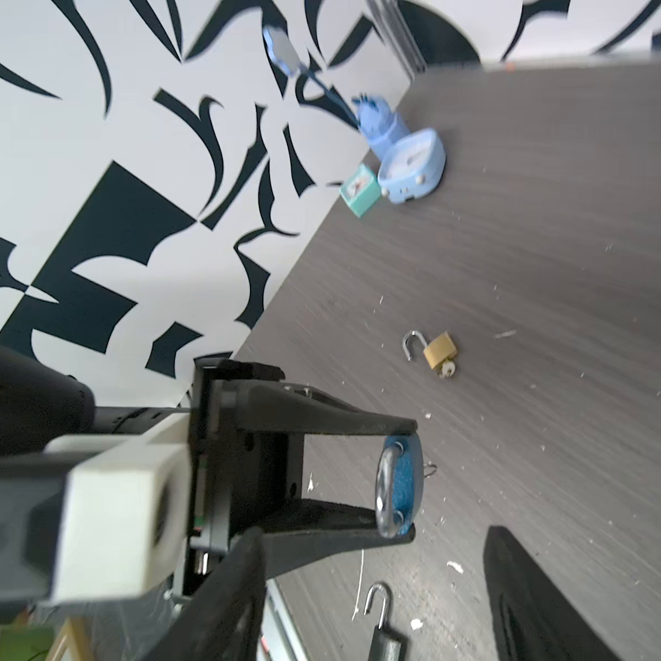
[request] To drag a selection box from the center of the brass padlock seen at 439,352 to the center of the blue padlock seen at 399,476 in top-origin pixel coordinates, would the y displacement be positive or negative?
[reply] Positive.
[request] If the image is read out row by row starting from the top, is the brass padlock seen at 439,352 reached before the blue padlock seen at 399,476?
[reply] Yes.
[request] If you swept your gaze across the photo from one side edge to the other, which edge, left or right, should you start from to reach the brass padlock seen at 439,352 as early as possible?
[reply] Right.
